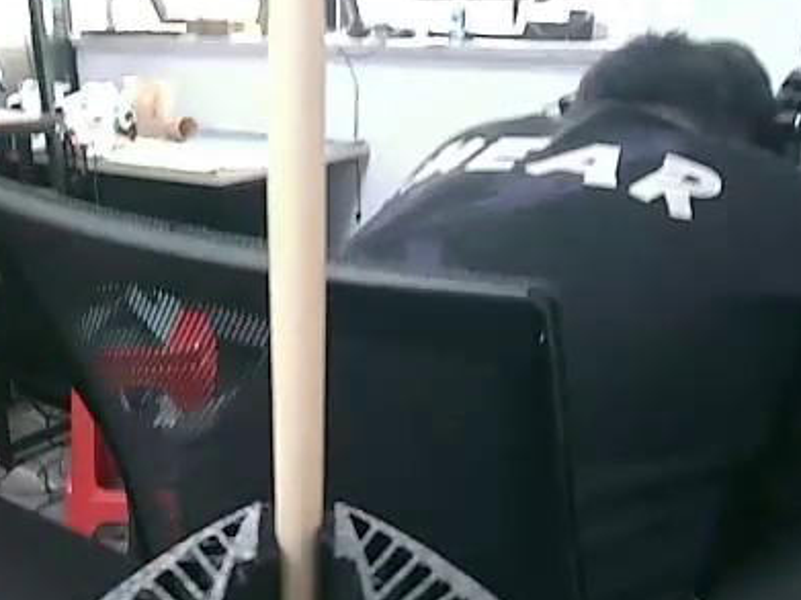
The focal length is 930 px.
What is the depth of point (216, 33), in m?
2.553
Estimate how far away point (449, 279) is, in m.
0.387
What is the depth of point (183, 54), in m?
2.616
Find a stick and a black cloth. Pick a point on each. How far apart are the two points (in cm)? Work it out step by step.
Stick: pixel (296, 46), depth: about 11.6 cm
Black cloth: pixel (724, 326), depth: about 68.4 cm
Offset in the image plane: about 27.9 cm
Depth offset = 68.4 - 11.6 = 56.8 cm
Distance = sqrt(offset in the image plane^2 + depth offset^2) = sqrt(27.9^2 + 56.8^2) = 63.3 cm
